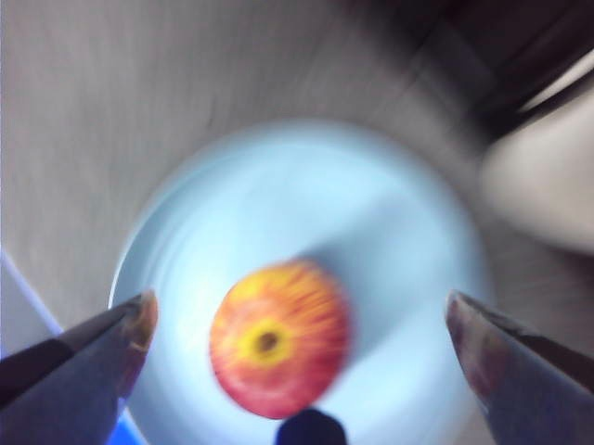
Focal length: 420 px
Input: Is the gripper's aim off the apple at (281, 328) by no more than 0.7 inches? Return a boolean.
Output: False
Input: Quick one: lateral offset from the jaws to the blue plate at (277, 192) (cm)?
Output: Left by 1.6 centimetres
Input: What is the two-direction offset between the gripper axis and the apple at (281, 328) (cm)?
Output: Left by 0.9 centimetres, down by 3.5 centimetres
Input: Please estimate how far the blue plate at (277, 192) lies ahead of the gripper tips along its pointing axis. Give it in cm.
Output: Roughly 12.0 centimetres
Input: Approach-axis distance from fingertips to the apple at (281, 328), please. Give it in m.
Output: Roughly 0.035 metres
